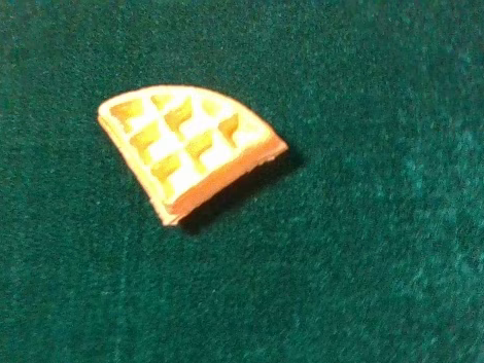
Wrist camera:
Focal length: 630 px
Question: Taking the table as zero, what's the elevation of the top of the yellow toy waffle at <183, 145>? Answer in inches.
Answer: 1.4 inches.

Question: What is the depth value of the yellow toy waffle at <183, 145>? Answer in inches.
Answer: 14.3 inches.

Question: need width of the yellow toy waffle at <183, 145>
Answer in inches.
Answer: 2.9 inches.

